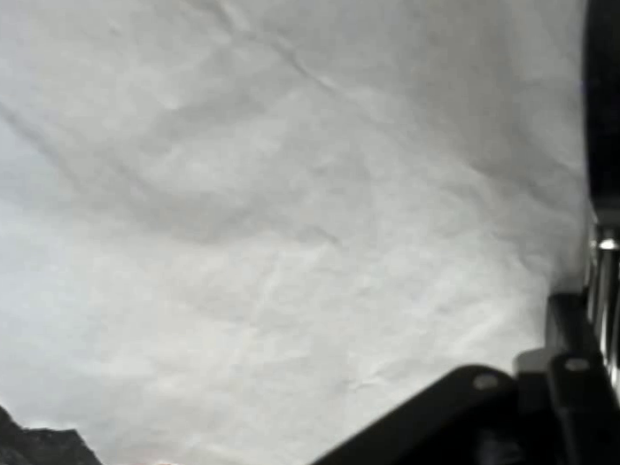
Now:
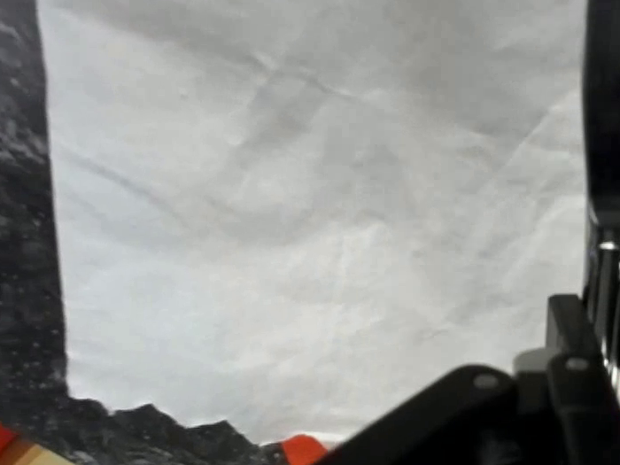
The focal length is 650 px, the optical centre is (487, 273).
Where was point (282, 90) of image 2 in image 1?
[247, 57]
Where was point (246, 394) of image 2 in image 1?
[110, 405]
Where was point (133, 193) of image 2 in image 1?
[17, 133]
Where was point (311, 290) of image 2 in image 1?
[223, 303]
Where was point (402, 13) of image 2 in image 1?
[422, 5]
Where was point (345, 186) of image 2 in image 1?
[298, 192]
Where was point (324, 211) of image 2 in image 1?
[264, 215]
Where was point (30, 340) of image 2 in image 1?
out of view
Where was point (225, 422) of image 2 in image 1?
[73, 432]
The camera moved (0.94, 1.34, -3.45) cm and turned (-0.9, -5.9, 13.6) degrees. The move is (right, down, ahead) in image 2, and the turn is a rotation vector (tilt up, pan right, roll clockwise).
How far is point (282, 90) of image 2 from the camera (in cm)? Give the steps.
Match in image 1: (247, 57)
Lens distortion: small
With the camera's turn undone = (247, 57) rotated by (0.9, 5.9, -13.6) degrees = (276, 107)
Disparity in y = 107 − 90 = 17 px
Pixels from centre = 107 − 273 = -166 px
Depth = (focal length × move down − pixels from centre × move ahead) ÷ disparity = (650 × 1.34 − (-166) × (-3.45)) ÷ 17 = (871 − 572.7) ÷ 17 = 298.3 ÷ 17 = 17.5 cm
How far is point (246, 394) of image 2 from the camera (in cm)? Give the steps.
Match in image 1: (110, 405)
Lens distortion: small
With the camera's turn undone = (110, 405) rotated by (0.9, 5.9, -13.6) degrees = (233, 461)
Disparity in y = 461 − 394 = 67 px
Pixels from centre = 461 − 273 = 188 px
Depth = (focal length × move down − pixels from centre × move ahead) ÷ disparity = (650 × 1.34 − 188 × (-3.45)) ÷ 67 = (871 − (-648.6)) ÷ 67 = 1519.6 ÷ 67 = 22.7 cm
